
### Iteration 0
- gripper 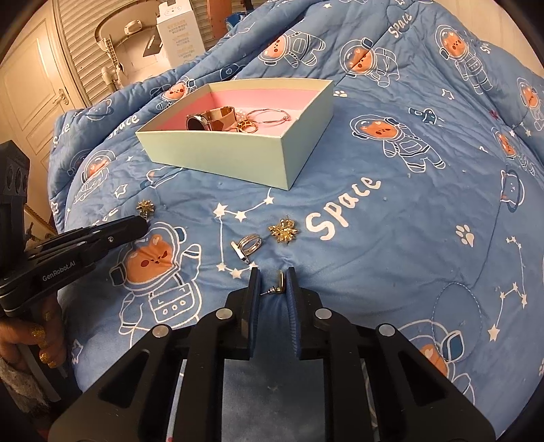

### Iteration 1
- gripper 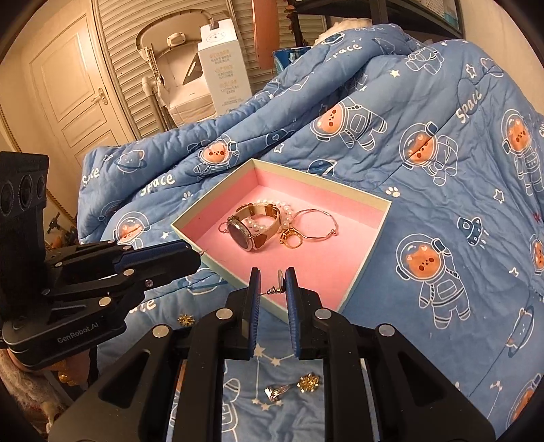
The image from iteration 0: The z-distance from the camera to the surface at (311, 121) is 167 mm.
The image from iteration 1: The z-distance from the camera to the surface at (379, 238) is 219 mm.

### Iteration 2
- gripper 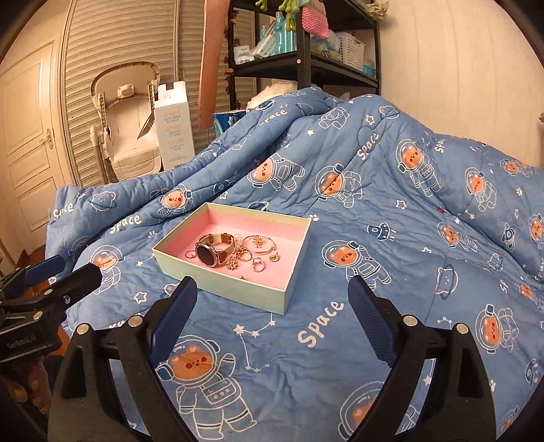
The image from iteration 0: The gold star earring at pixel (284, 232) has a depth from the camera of 140 mm.
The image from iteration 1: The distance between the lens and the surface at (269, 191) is 308 mm.
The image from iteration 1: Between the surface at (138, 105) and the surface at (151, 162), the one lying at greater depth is the surface at (138, 105).
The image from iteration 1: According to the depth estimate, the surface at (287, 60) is 416 mm from the camera.
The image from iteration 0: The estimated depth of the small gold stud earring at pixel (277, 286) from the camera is 119 mm.
